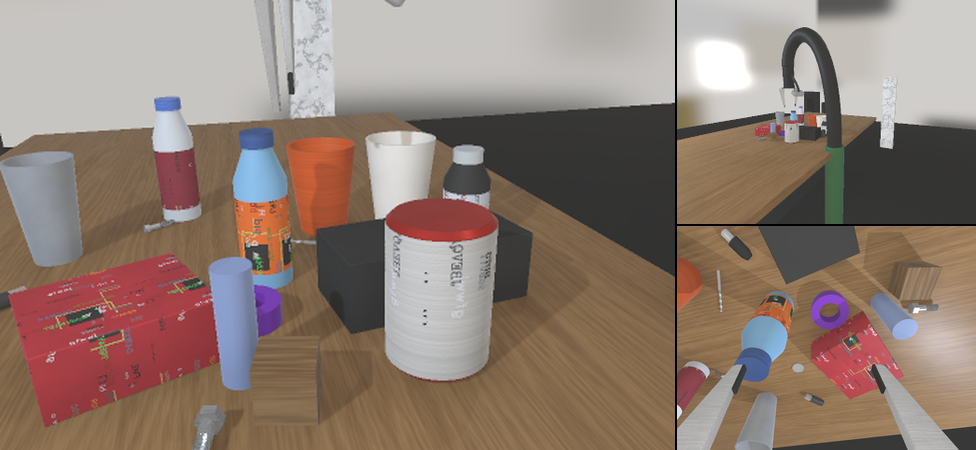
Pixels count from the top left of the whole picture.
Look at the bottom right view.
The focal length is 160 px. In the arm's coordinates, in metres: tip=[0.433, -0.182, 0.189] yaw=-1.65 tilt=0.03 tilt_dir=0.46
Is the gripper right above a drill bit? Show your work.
Drill bit: at (719, 288)
Going straight down, the gripper lands at: (811, 283)
Error right in the picture: about -0.135 m
Error up in the picture: about -0.007 m
Picture right, in the arm's axes = (cos(yaw), sin(yaw)) = (cos(-1.65), sin(-1.65)) = (-0.079, -0.997)
Picture up, in the arm's axes = (-sin(yaw), cos(yaw)) = (0.997, -0.079)
Move = error right * picture right + error up * picture up = -0.135 * (-0.079, -0.997) + (-0.007) * (0.997, -0.079) = (0.004, 0.135) m
Target = tip + move = (0.433, -0.182) + (0.004, 0.135) = (0.437, -0.047) m
Distance to move = sqrt(0.004^2 + 0.135^2) = 0.135 m
Lined up (within 0.02 m)? 0.135 >= 0.02, so no
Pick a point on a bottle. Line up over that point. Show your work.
Bottle: at (766, 335)
Going straight down, the gripper lands at: (811, 283)
Error right in the picture: about -0.043 m
Error up in the picture: about -0.018 m
Picture right, in the arm's axes = (cos(yaw), sin(yaw)) = (cos(-1.65), sin(-1.65)) = (-0.079, -0.997)
Picture up, in the arm's axes = (-sin(yaw), cos(yaw)) = (0.997, -0.079)
Move = error right * picture right + error up * picture up = -0.043 * (-0.079, -0.997) + (-0.018) * (0.997, -0.079) = (-0.015, 0.044) m
Target = tip + move = (0.433, -0.182) + (-0.015, 0.044) = (0.418, -0.138) m
Distance to move = sqrt((-0.015)^2 + 0.044^2) = 0.046 m
Lined up before moving (within 0.02 m)? 0.046 >= 0.02, so no
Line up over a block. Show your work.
Block: at (913, 280)
Going straight down, the gripper lands at: (811, 283)
Error right in the picture: about 0.125 m
Error up in the picture: about 0.016 m
Picture right, in the arm's axes = (cos(yaw), sin(yaw)) = (cos(-1.65), sin(-1.65)) = (-0.079, -0.997)
Picture up, in the arm's axes = (-sin(yaw), cos(yaw)) = (0.997, -0.079)
Move = error right * picture right + error up * picture up = 0.125 * (-0.079, -0.997) + 0.016 * (0.997, -0.079) = (0.006, -0.126) m
Target = tip + move = (0.433, -0.182) + (0.006, -0.126) = (0.439, -0.308) m
Distance to move = sqrt(0.006^2 + (-0.126)^2) = 0.126 m
Lined up before moving (within 0.02 m)? 0.126 >= 0.02, so no
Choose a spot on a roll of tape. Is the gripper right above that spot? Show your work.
Roll of tape: at (833, 319)
Going straight down, the gripper lands at: (811, 283)
Error right in the picture: about 0.035 m
Error up in the picture: about -0.052 m
Picture right, in the arm's axes = (cos(yaw), sin(yaw)) = (cos(-1.65), sin(-1.65)) = (-0.079, -0.997)
Picture up, in the arm's axes = (-sin(yaw), cos(yaw)) = (0.997, -0.079)
Move = error right * picture right + error up * picture up = 0.035 * (-0.079, -0.997) + (-0.052) * (0.997, -0.079) = (-0.055, -0.031) m
Target = tip + move = (0.433, -0.182) + (-0.055, -0.031) = (0.378, -0.213) m
Distance to move = sqrt((-0.055)^2 + (-0.031)^2) = 0.063 m
Lined up (within 0.02 m)? 0.063 >= 0.02, so no
